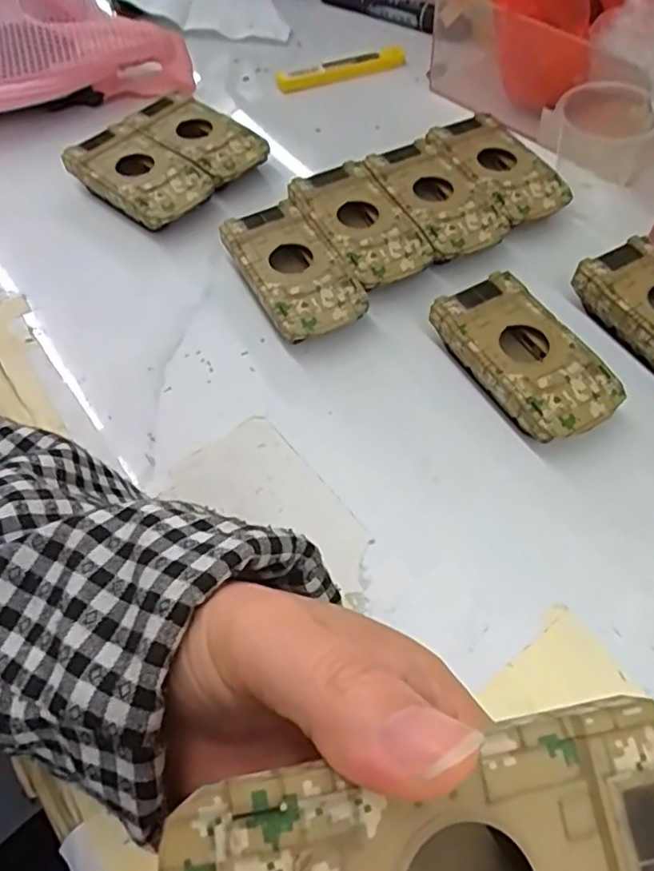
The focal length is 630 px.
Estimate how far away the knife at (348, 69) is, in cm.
48.7
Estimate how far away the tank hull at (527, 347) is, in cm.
31.8
